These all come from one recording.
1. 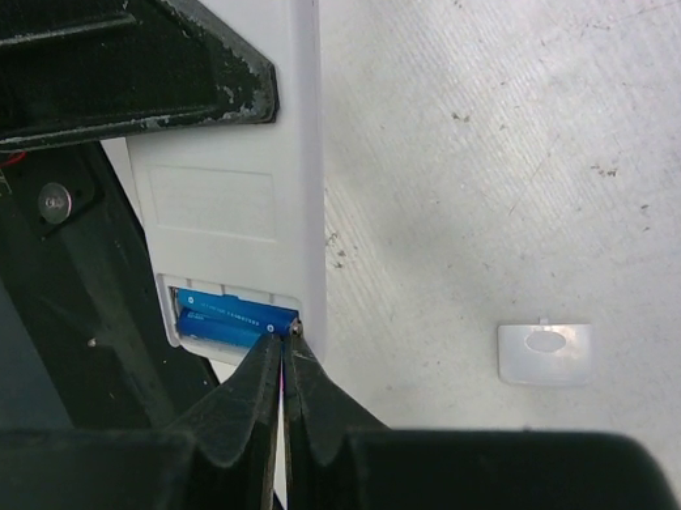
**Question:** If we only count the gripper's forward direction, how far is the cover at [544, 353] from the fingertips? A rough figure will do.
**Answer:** 71 mm

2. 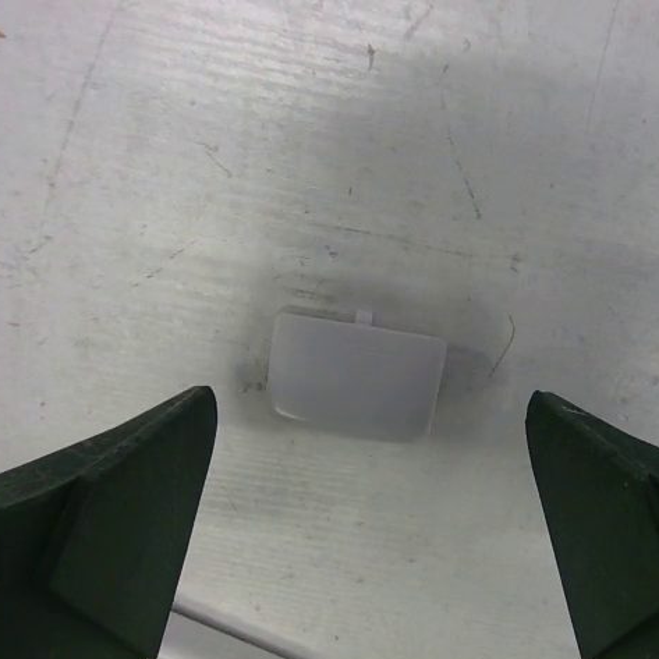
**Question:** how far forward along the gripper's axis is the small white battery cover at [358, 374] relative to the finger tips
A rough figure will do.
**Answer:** 13 mm

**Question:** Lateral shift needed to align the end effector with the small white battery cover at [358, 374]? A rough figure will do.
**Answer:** Left by 3 mm

